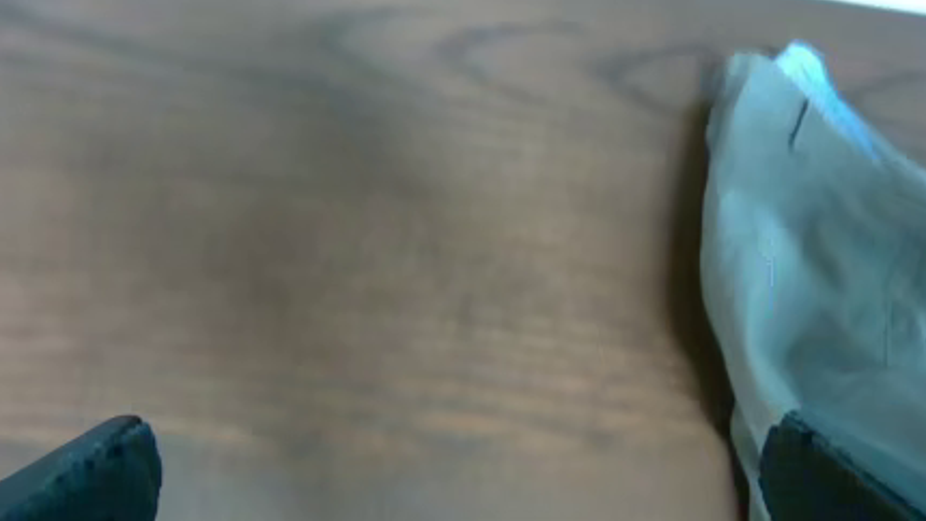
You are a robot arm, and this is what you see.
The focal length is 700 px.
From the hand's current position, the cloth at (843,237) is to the right.
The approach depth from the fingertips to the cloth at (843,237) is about 0.315 metres.
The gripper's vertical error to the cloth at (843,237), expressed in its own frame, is 0.140 metres down.
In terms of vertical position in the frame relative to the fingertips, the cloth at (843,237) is further up.
